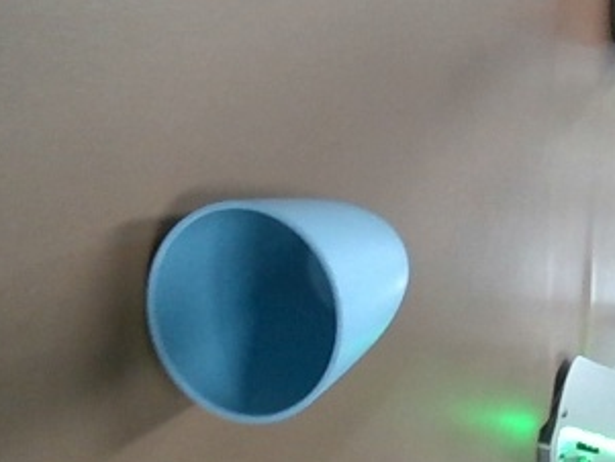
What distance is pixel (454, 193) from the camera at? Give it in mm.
557

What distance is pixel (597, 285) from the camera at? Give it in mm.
1099

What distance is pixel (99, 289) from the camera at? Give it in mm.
275

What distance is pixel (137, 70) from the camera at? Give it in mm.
280

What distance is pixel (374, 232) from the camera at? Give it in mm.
326

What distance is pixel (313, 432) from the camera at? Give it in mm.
412

